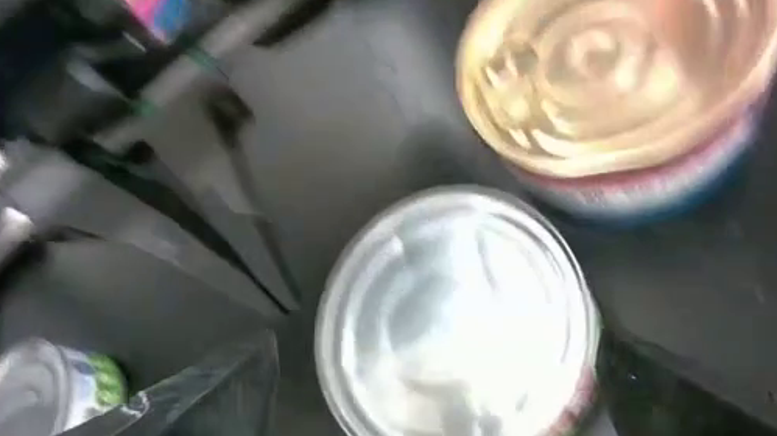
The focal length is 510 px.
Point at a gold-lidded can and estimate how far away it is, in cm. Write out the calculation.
Location: (609, 77)
Endpoints: (458, 85), (768, 85)
Size in pixels = 768 − 458 = 310 px
Actual size ≈ 8.4 cm
Depth = focal length × actual size ÷ size in pixels = 510 × 8.4 ÷ 310 = 13.8 cm
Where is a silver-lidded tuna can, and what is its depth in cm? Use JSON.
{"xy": [52, 386], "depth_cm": 23.7}
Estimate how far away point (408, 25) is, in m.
0.256
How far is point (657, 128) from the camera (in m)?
0.129
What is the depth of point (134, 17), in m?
0.163
